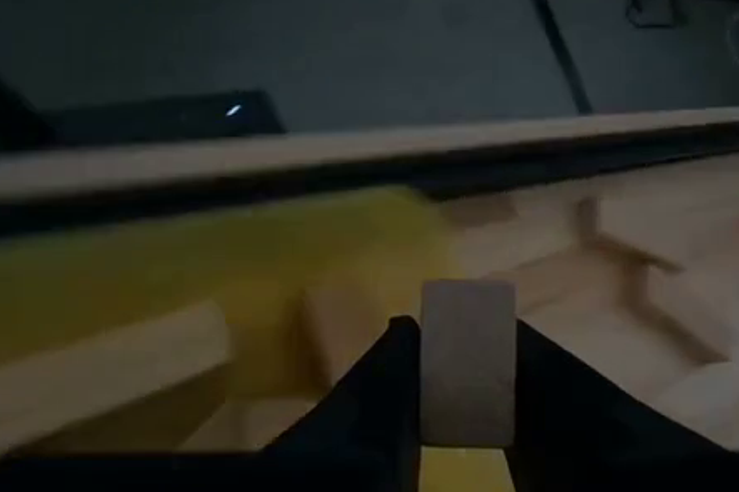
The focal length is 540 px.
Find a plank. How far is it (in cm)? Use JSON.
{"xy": [39, 394], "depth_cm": 15.8}
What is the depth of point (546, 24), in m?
1.812
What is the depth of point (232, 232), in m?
0.168
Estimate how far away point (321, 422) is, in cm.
6.5
